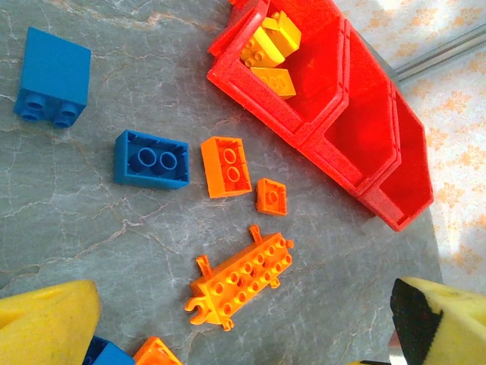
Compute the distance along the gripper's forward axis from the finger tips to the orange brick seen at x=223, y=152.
about 0.166 meters
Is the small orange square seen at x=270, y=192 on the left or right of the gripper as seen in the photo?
right
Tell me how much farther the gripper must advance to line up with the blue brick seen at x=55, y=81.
about 0.100 meters
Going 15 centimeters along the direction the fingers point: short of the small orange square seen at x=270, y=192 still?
yes
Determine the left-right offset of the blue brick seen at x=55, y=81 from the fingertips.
0.104 meters left
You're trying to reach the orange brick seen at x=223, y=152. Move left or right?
left
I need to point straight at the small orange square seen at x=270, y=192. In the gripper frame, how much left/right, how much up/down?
0.026 meters right and 0.063 meters down
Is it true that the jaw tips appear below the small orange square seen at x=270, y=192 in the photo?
yes
